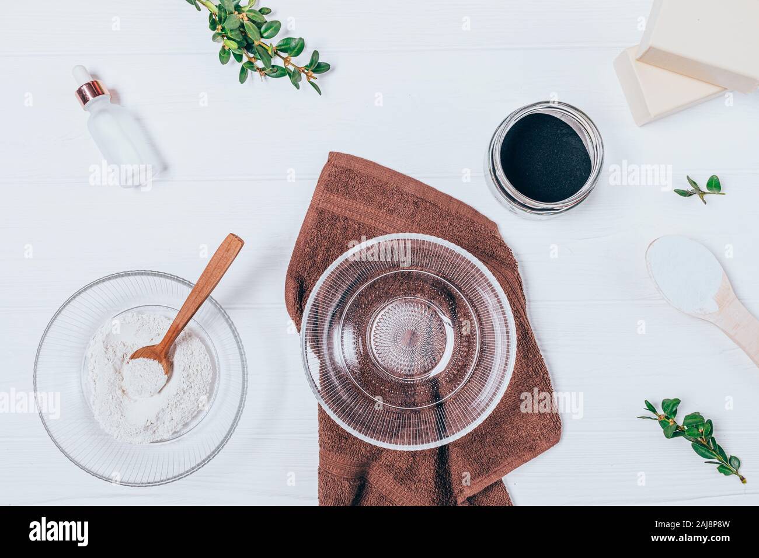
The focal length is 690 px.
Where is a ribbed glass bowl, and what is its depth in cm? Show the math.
Pixel: (407, 341)
Opposite edges: (348, 250), (467, 433)
Apparent size = √((467 − 348)² + (433 − 250)²) = 218 px
Physical size ≈ 16.0 cm
Distance = focal length × physical size / apparent size = 690 × 16.0 / 218 = 50.6 cm
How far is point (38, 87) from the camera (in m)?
0.520
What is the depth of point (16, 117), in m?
0.521
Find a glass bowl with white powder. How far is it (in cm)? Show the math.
Pixel: (116, 403)
Opposite edges: (78, 290), (199, 467)
Apparent size = √((199 − 78)² + (467 − 290)²) = 214 px
Physical size ≈ 15.7 cm
Distance = focal length × physical size / apparent size = 690 × 15.7 / 214 = 50.6 cm
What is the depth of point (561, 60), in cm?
51.5
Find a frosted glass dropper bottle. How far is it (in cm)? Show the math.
Pixel: (116, 135)
Opposite edges: (75, 67), (148, 185)
Apparent size = √((148 − 75)² + (185 − 67)²) = 139 px
Physical size ≈ 10.1 cm
Distance = focal length × physical size / apparent size = 690 × 10.1 / 139 = 50.1 cm
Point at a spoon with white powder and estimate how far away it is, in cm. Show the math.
Pixel: (157, 356)
Opposite edges: (129, 396), (237, 236)
Apparent size = √((237 − 129)² + (396 − 236)²) = 193 px
Physical size ≈ 13.6 cm
Distance = focal length × physical size / apparent size = 690 × 13.6 / 193 = 48.6 cm
